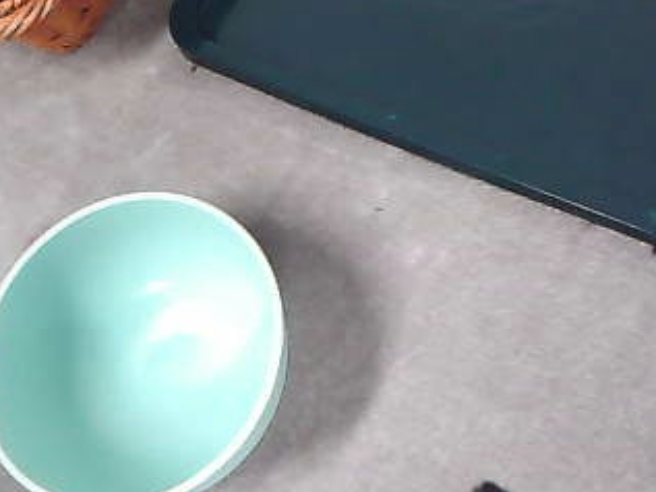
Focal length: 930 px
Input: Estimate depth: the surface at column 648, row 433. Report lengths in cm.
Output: Relative to the camera, the surface at column 648, row 433 sits at a depth of 32.9 cm.
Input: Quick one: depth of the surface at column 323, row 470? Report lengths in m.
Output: The estimated depth of the surface at column 323, row 470 from the camera is 0.349 m.
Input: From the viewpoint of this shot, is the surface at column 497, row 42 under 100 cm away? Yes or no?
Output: Yes
